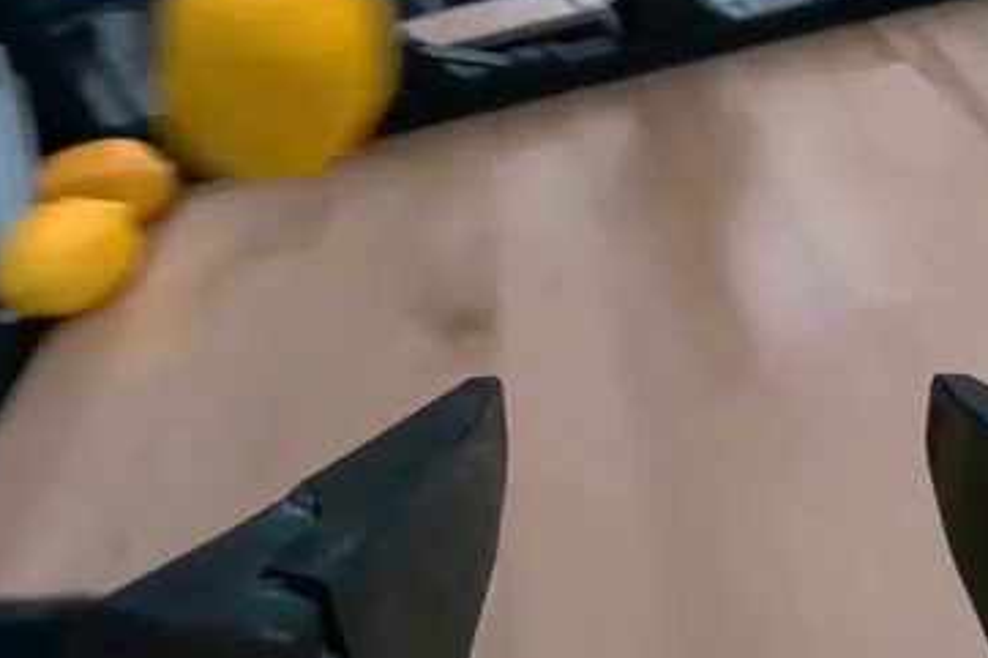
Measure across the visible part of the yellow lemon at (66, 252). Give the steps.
Actual size ≈ 5.7 cm
Edge pixels: (66, 200), (66, 315)
Size in pixels = 315 - 200 = 115 px
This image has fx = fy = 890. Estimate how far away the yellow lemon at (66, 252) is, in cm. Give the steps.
Depth = focal length · actual size / size in pixels = 890 · 5.7 / 115 = 44.1 cm
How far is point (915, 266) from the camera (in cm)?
35.2
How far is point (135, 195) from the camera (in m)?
0.486
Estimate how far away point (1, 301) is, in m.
0.427
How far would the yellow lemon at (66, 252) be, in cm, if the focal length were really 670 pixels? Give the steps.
Depth = focal length · actual size / size in pixels = 670 · 5.7 / 115 = 33.2 cm
